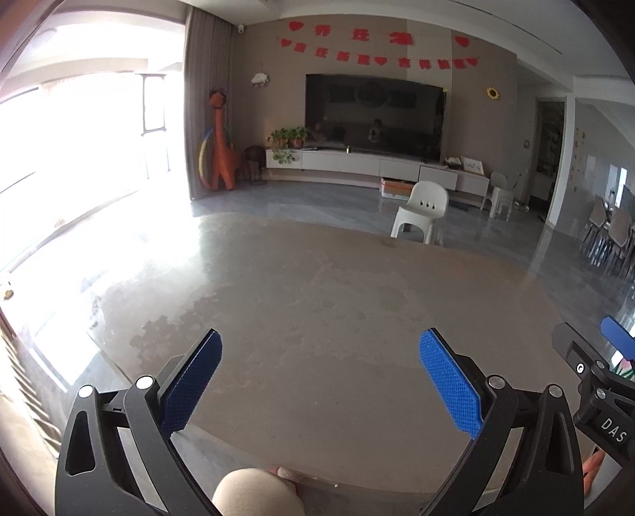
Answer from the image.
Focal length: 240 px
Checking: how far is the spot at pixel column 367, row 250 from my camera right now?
669mm
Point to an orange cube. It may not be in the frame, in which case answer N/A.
N/A
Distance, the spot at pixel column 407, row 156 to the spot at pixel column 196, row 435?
2892mm
